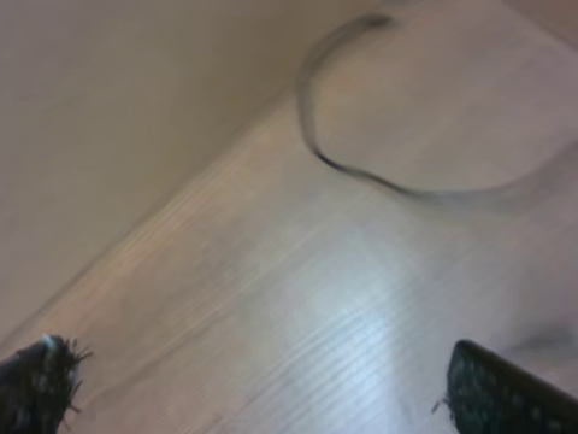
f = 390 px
- point (382, 110) camera range: 17 inches
- point (51, 236) ↔ point (577, 299) distance: 21 inches
- depth at point (567, 160): 15 inches
- point (463, 291)–point (382, 110) distance: 8 inches
- straight-line distance point (567, 160) to point (463, 212): 4 inches
- depth at point (463, 212): 15 inches
- range to point (463, 291): 15 inches
- camera-to-point (471, 323) distance: 14 inches
